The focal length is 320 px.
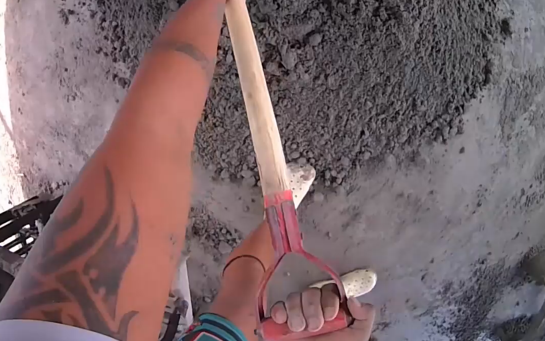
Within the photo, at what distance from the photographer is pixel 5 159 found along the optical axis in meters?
1.463

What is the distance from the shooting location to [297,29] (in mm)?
671

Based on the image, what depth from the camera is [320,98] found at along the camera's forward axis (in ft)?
2.758

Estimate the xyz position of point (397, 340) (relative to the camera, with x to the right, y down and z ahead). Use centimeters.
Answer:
(66.0, 86.0, 133.4)

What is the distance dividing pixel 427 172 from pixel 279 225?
2.841 feet

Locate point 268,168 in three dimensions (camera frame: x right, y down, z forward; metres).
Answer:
(-0.005, -0.002, 0.379)

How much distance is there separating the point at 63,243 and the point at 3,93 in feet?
6.349

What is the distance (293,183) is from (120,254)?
35.58 inches

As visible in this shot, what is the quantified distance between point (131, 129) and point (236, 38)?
259mm

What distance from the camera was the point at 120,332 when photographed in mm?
133

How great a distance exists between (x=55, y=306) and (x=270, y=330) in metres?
0.271

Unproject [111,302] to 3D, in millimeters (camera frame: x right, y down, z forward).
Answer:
(-81, 72, 140)

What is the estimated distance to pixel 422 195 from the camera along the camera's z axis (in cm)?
106.8

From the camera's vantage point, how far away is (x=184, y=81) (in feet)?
0.829

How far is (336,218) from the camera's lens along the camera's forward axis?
1.139 metres

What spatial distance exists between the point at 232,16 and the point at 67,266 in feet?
1.305

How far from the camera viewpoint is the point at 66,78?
3.820ft

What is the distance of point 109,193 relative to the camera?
0.176 m
